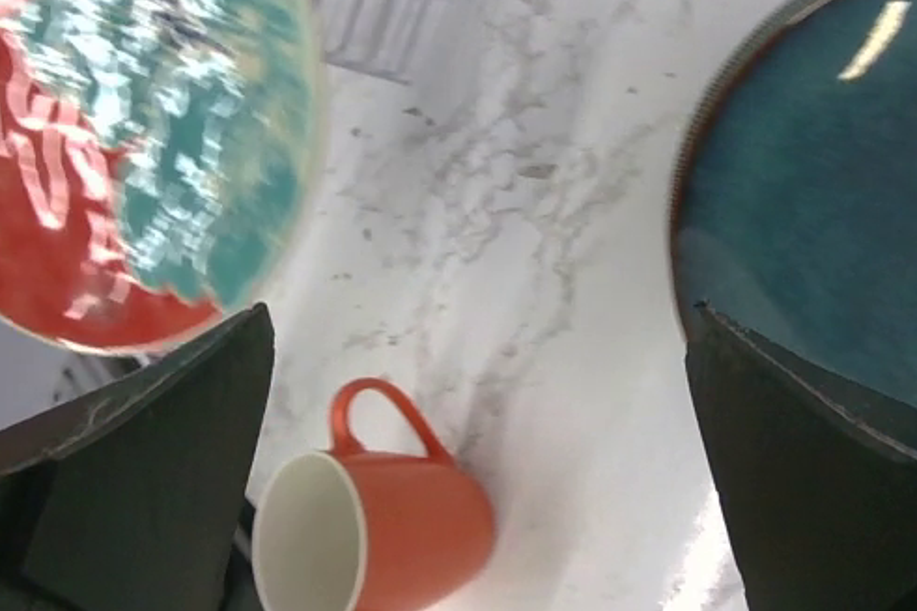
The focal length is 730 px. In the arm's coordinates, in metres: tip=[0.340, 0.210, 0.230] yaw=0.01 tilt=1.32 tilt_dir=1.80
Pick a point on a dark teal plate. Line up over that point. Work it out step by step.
Dark teal plate: at (884, 189)
Spot straight below the gripper: (813, 414)
Gap right in the image ≈ 0.048 m
Gap up in the image ≈ 0.081 m
Image right, in the arm's axes = (cos(yaw), sin(yaw)) = (cos(0.01), sin(0.01)) = (1.000, 0.010)
Image up, in the arm's axes = (-sin(yaw), cos(yaw)) = (-0.010, 1.000)
Move = gap right × image right + gap up × image up = 0.048 × (1.000, 0.010) + 0.081 × (-0.010, 1.000) = (0.047, 0.081) m
New position = tip + move = (0.340, 0.210) + (0.047, 0.081) = (0.387, 0.291) m
Distance to move = √(0.047² + 0.081²) = 0.094 m
Lined up already (within 0.02 m)? 0.094 ≥ 0.02, so no
